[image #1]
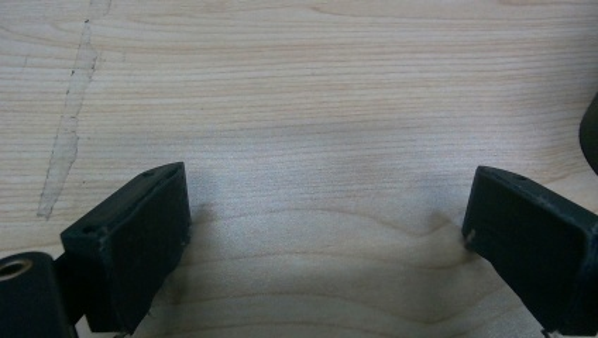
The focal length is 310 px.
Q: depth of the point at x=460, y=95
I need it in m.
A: ~0.143 m.
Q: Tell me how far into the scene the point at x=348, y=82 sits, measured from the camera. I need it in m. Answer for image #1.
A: ~0.143 m.
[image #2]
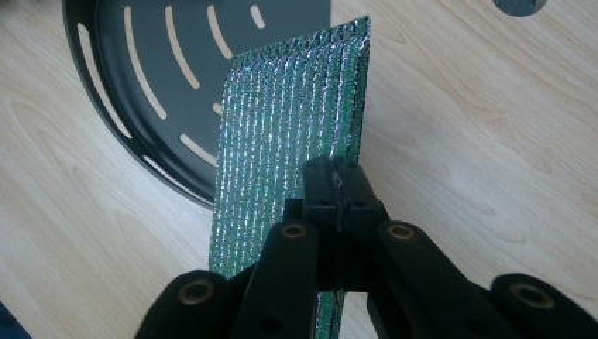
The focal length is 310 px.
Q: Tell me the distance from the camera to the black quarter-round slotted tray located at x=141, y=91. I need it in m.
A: ~0.280 m.
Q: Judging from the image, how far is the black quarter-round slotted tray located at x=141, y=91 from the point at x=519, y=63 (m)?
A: ~0.337 m.
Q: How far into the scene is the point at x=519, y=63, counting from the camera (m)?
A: ~0.263 m.
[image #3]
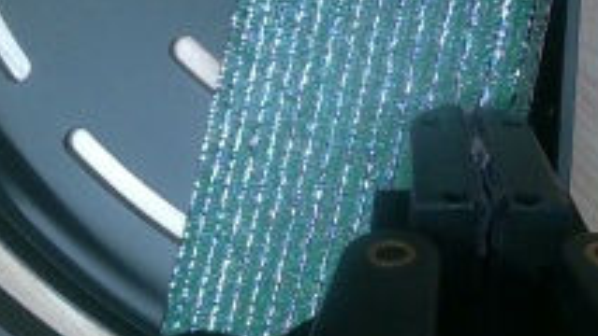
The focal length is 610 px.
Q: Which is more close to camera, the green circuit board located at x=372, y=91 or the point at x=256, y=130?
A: The green circuit board located at x=372, y=91.
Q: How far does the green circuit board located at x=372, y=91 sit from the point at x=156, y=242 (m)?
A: ~0.081 m.
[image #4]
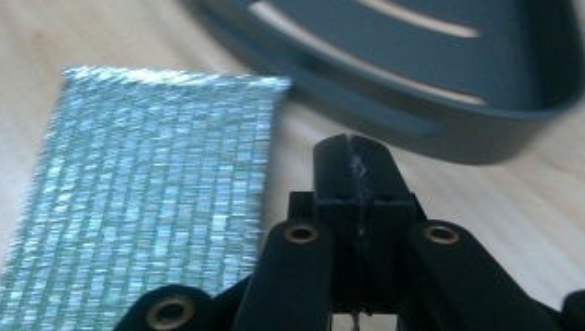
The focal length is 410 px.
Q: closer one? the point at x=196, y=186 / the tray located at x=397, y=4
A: The point at x=196, y=186.
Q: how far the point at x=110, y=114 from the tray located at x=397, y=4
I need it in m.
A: ~0.146 m.
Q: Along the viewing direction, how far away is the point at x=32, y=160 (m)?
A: ~0.168 m.
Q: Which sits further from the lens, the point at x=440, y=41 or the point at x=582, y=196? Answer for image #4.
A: The point at x=440, y=41.
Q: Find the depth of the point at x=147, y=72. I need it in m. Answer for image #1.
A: ~0.140 m.
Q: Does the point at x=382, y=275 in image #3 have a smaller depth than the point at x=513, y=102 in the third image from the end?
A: Yes.
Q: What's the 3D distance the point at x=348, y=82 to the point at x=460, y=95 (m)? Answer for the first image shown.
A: ~0.053 m.
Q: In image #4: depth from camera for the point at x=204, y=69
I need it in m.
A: ~0.185 m.
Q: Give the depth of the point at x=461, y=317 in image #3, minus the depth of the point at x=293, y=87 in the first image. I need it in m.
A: -0.060 m.
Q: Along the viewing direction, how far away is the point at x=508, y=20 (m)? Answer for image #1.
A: ~0.159 m.
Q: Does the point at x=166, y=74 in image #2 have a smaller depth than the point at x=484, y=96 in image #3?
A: No.
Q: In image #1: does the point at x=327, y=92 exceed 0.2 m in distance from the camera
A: No.
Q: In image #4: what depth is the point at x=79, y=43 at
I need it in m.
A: ~0.190 m.
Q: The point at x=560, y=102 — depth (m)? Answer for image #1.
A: ~0.145 m.
